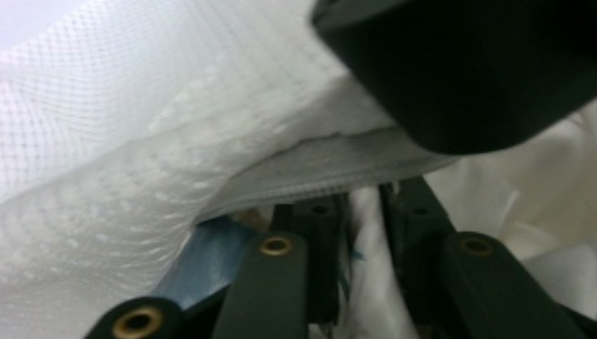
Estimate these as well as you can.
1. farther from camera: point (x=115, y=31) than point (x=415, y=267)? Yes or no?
yes
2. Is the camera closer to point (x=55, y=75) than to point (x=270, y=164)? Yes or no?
no
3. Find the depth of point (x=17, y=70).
Point (x=17, y=70) appears at a camera distance of 24 cm.
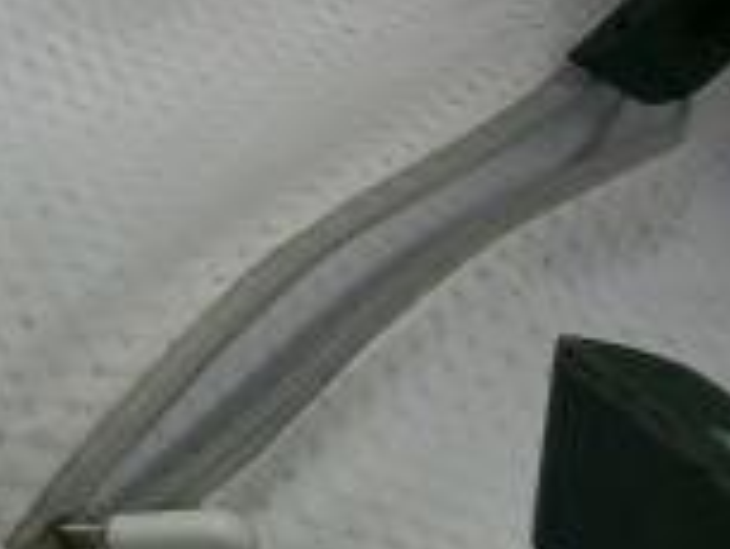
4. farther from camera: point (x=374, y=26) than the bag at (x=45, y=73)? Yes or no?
yes
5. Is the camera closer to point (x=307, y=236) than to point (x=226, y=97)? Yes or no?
yes
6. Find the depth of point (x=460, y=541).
Point (x=460, y=541) appears at a camera distance of 17 cm.
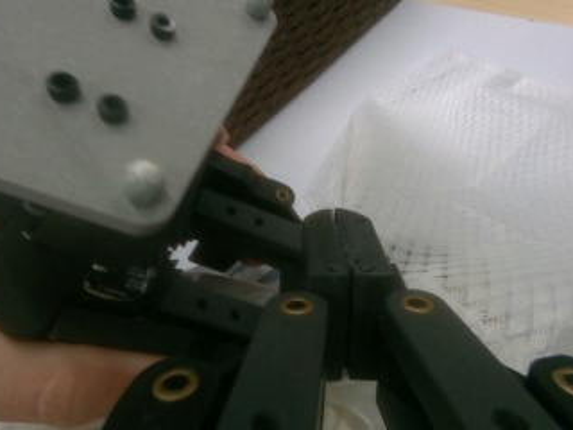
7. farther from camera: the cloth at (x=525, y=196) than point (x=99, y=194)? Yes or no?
yes
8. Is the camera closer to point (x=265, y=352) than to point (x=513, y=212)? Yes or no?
yes
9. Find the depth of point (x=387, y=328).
Point (x=387, y=328) appears at a camera distance of 8 cm.
